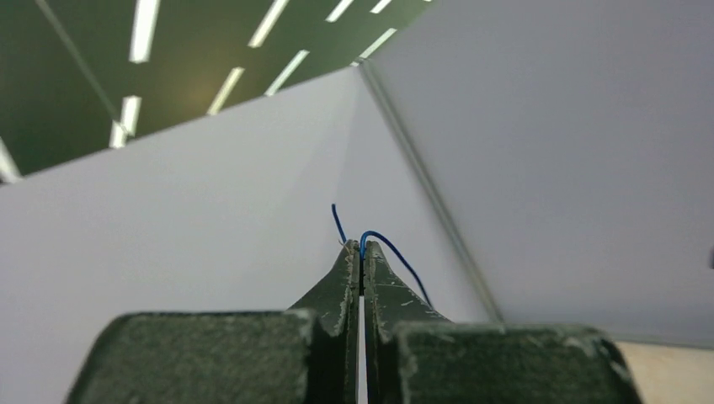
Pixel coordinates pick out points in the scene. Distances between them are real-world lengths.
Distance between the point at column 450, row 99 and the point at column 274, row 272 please 634 mm.
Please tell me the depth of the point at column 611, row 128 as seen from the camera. 743 mm.
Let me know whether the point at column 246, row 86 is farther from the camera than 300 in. No.
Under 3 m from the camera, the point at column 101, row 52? Yes.
